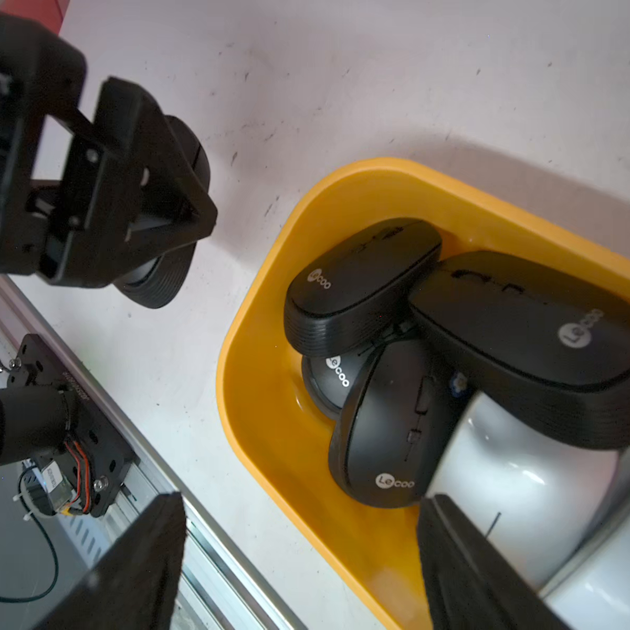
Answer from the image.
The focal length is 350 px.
Q1. At what distance from the camera does the black mouse at pixel (547, 342) appear?
A1. about 13.2 cm

Q2. Say the move that gets the fingers lined up with the black mouse at pixel (547, 342).
A2. right by 8.8 cm, up by 2.0 cm

Q3. In this picture, how far from the camera is the white mouse at pixel (526, 484)?
A3. about 14.7 cm

Q4. How far must I translate sideways so my jaws align with the white mouse at pixel (526, 484)?
A4. right by 9.0 cm

